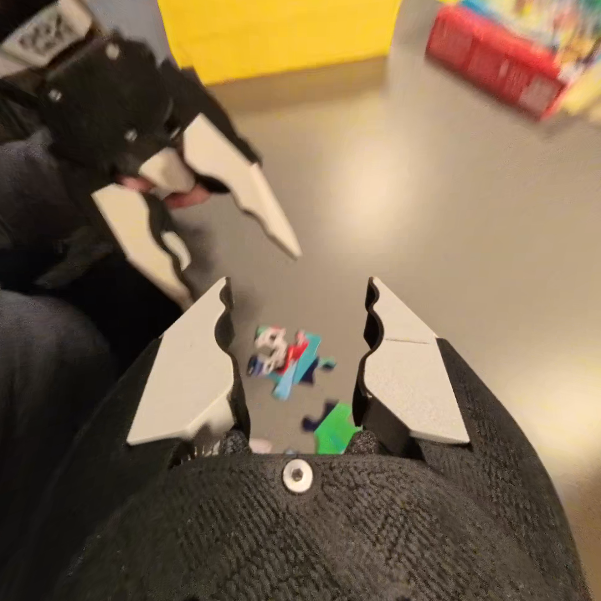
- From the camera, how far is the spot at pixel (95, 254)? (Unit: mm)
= 361
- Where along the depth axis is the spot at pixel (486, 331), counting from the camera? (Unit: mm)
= 209
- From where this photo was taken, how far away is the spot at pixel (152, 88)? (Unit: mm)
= 141
